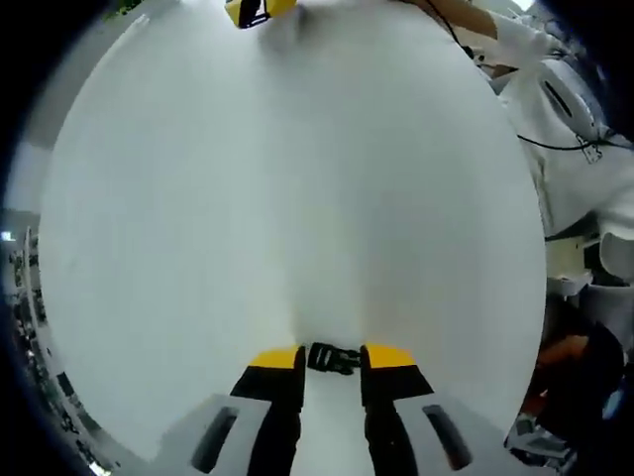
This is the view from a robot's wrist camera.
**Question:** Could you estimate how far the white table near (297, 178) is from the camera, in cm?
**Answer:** 12.2 centimeters.

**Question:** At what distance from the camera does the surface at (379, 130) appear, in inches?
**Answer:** 4.8 inches.

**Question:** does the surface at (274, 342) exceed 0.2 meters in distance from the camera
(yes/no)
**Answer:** No.

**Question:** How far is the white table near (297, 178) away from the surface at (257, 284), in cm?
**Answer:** 6.9 centimeters.

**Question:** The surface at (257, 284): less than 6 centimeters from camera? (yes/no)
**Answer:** No.

